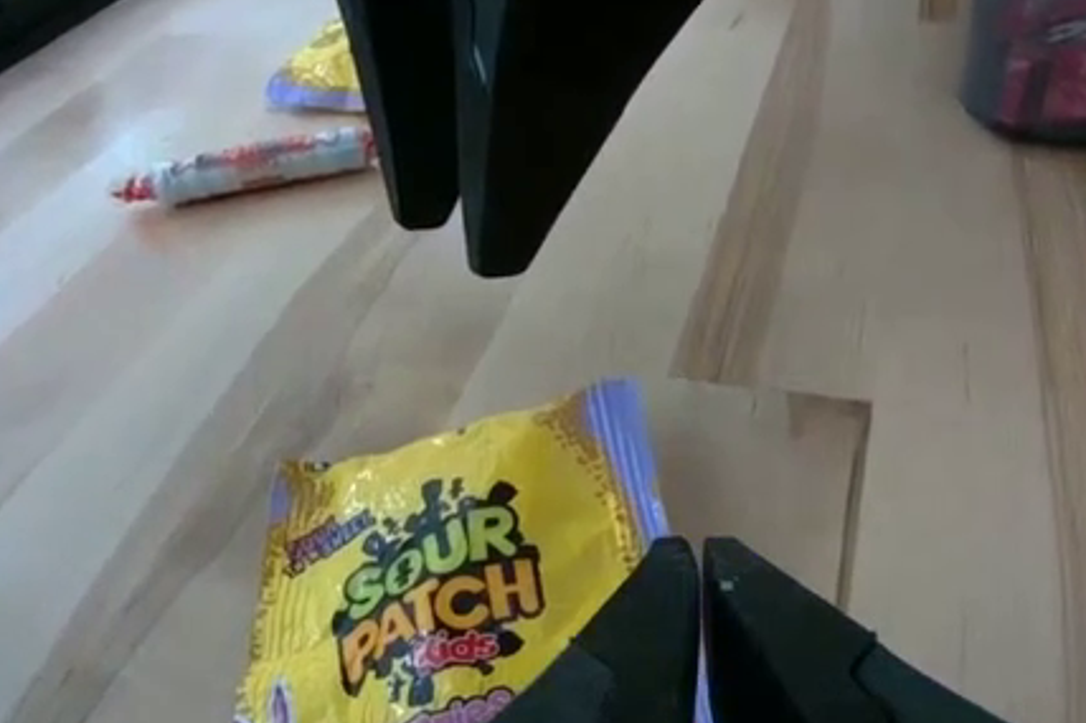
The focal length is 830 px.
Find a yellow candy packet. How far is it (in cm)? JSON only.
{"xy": [455, 546], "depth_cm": 14.1}
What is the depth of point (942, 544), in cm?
14.5
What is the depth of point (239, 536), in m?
0.162
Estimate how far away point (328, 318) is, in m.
0.206
